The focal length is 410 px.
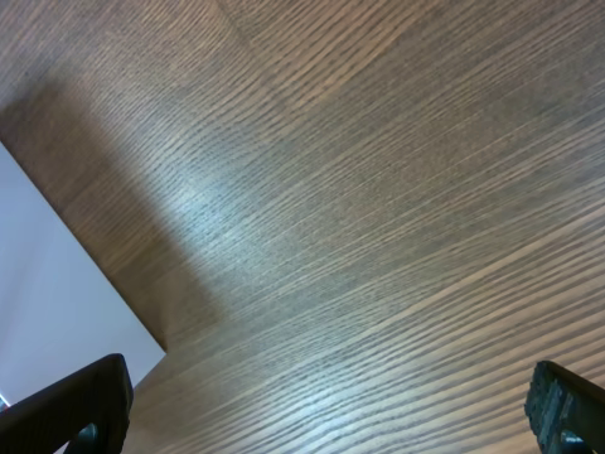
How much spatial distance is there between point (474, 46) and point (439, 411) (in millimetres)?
208

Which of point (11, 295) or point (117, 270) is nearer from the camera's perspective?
point (11, 295)

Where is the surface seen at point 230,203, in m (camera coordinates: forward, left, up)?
(0.240, 0.041, 0.013)

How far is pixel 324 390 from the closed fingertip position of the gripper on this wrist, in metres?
0.185

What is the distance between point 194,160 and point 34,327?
0.406 ft

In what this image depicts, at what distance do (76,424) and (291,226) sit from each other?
165mm

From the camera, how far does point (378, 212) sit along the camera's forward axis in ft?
0.711

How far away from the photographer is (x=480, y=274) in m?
0.211

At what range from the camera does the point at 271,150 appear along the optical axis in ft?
0.731

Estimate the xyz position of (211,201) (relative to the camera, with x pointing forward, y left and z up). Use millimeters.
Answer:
(243, 52, 15)

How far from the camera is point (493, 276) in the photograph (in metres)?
0.210

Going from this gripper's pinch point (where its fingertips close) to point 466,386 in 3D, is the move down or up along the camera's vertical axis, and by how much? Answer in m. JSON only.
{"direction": "down", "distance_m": 0.060}

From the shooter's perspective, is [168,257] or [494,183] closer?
[494,183]

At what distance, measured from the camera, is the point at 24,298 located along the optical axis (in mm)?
235

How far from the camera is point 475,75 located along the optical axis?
182 mm

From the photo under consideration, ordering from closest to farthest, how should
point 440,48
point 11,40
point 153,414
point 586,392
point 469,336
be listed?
1. point 586,392
2. point 440,48
3. point 469,336
4. point 11,40
5. point 153,414

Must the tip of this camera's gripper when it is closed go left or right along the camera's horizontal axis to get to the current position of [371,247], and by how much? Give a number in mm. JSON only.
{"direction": "right", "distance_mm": 30}

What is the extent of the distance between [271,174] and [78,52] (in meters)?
0.128

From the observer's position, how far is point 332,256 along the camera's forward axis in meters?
0.233

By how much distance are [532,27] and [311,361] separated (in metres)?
0.217

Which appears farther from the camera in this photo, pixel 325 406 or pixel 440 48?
pixel 325 406

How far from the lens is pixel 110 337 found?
0.265 meters

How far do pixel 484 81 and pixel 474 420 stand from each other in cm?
19.6

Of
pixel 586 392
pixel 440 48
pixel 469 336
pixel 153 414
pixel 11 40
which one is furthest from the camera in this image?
pixel 153 414

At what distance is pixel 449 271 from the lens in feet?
0.708

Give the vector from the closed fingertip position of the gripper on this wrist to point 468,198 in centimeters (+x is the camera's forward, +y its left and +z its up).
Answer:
(10.6, -7.6, 4.9)

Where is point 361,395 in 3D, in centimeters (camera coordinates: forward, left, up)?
(25.8, -3.8, -10.7)
